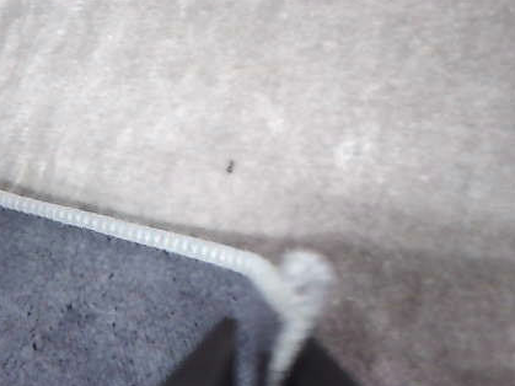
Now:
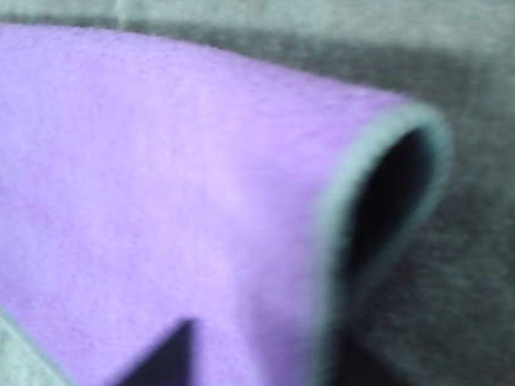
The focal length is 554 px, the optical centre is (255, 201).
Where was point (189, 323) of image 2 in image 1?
on the gripper
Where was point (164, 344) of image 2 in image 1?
on the gripper
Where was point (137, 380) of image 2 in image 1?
on the gripper
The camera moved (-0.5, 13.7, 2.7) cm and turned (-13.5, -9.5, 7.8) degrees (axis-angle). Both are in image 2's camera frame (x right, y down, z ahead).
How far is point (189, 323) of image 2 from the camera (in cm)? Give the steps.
Match in image 1: it moves with the camera, so can't triangulate
Depth by eye ≈ 12.0 cm
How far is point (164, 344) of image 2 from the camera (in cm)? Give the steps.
Match in image 1: it moves with the camera, so can't triangulate
Depth by eye ≈ 10.9 cm
